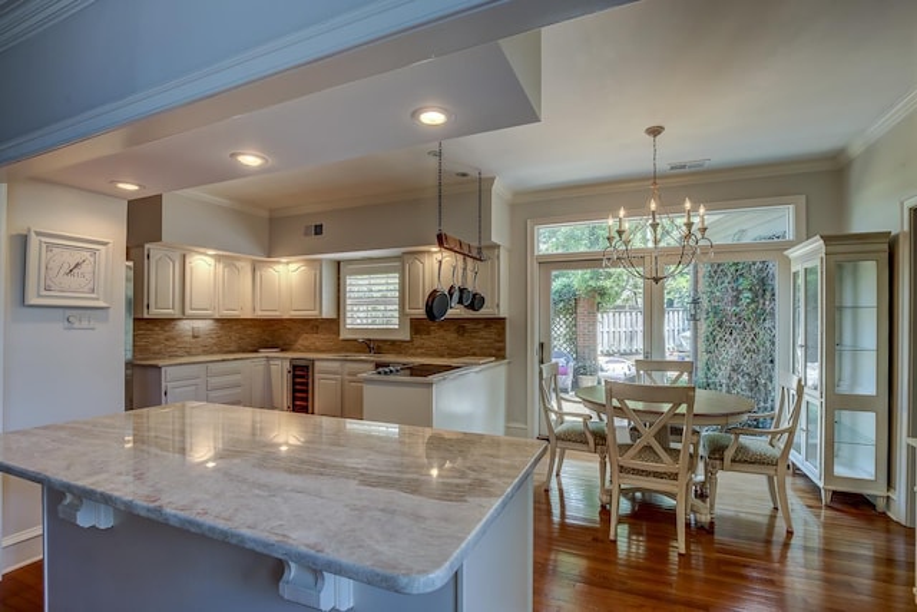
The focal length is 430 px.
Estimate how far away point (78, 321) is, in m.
2.609
